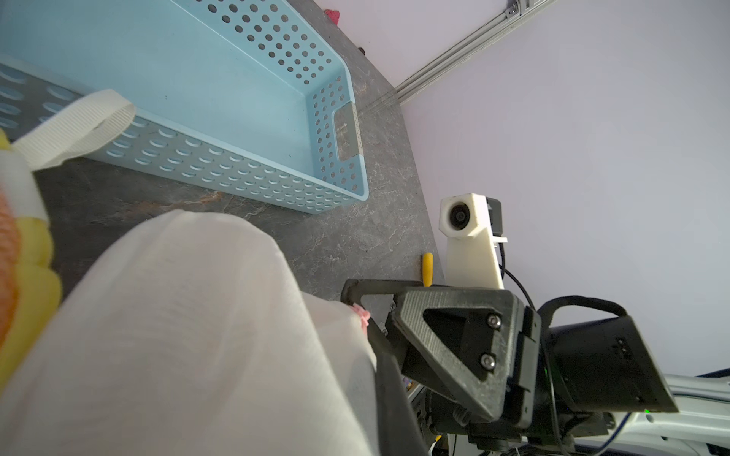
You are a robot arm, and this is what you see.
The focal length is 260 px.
Please determine how far apart the surface at column 545, row 203 and the surface at column 418, row 331 are. In cm, please. Answer in JSON. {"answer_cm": 66.2}
Depth of the surface at column 587, row 372 from the viewer (cm)? Answer in JSON. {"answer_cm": 16.1}
In this image, which is closer: the surface at column 380, row 372 or the surface at column 418, row 331? Answer in JSON. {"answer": "surface at column 380, row 372"}
Tell me the distance from the viewpoint to the surface at column 587, row 74. In cm, please. Answer in JSON. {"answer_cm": 59.8}
Distance from the surface at column 587, row 372 to the surface at column 380, row 372 (cm)? Answer in JSON. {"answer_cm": 16.1}
For my depth test, please say which of the surface at column 237, row 21 and the surface at column 545, row 203 is the farther object. Answer in JSON. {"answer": "surface at column 545, row 203"}
